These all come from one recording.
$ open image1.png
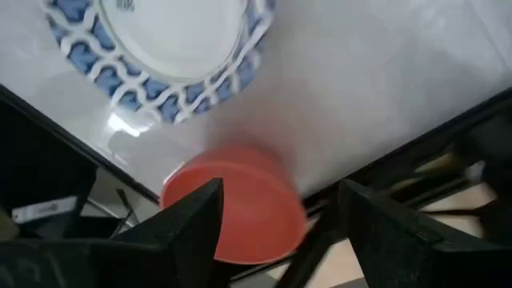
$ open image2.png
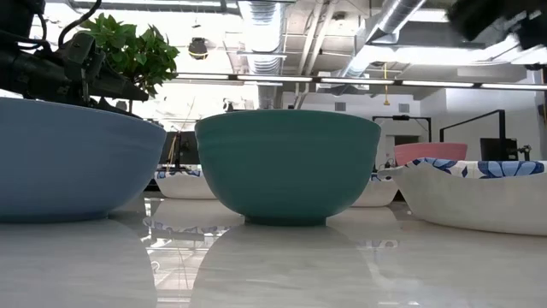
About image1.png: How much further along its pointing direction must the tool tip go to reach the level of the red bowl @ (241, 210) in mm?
228
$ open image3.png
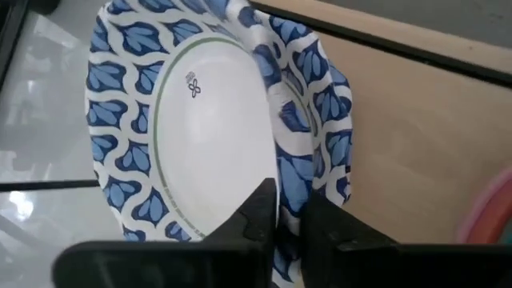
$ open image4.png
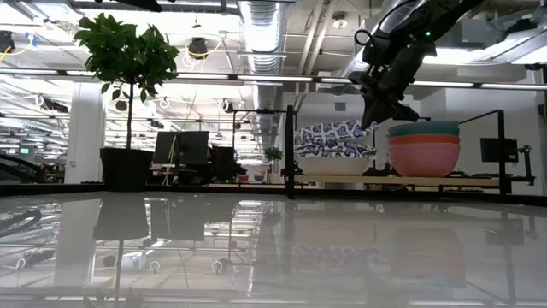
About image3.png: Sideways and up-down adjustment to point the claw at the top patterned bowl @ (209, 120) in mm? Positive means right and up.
(-45, 8)
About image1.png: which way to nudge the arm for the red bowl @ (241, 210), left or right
left
